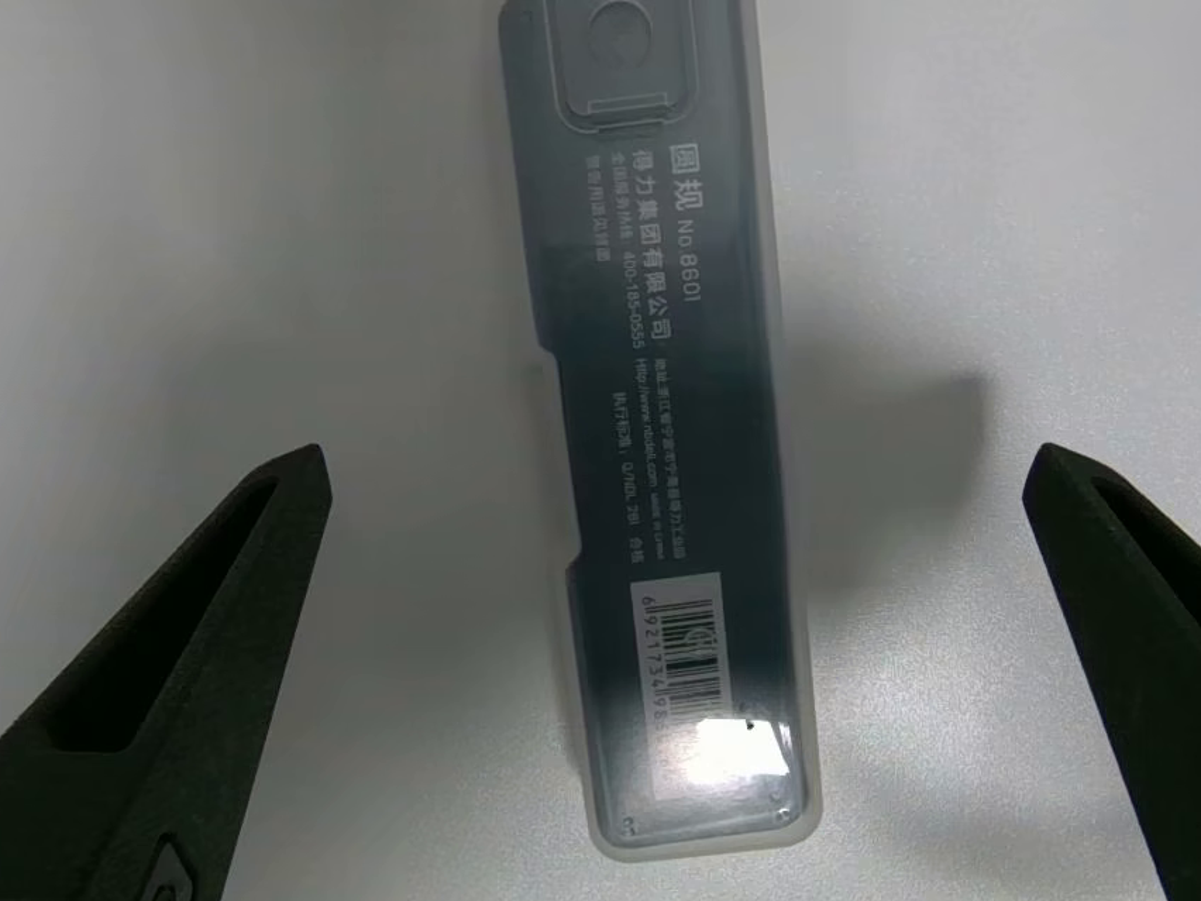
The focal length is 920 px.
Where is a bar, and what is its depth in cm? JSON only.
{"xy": [671, 423], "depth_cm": 13.0}
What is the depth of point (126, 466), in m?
0.15
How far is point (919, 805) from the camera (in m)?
0.16
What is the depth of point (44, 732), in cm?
7.3
